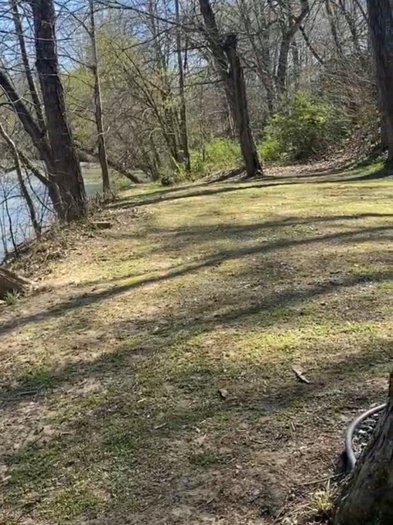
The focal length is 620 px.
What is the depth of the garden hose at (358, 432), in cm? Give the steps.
Endpoints: (382, 403), (347, 471)
Actual span: about 25.8 cm
Apparent span = sqrt((382 - 347)^2 + (471 - 403)^2) = 76 px
Depth = focal length * actual span / apparent span = 620 * 25.8 / 76 = 210.5 cm
